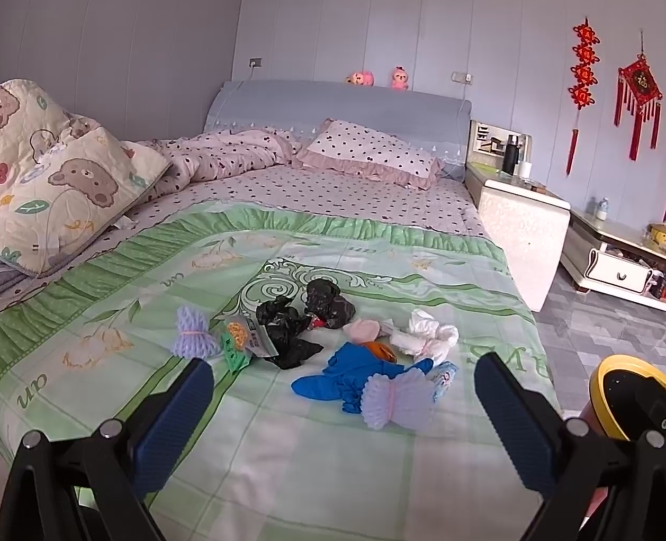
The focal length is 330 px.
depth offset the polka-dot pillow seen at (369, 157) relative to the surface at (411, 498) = 4.9 ft
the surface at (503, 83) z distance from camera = 6.3 ft
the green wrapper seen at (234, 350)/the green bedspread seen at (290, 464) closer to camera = the green bedspread
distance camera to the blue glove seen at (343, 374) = 1.2 ft
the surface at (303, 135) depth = 6.9 ft
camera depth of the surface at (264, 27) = 7.2 ft
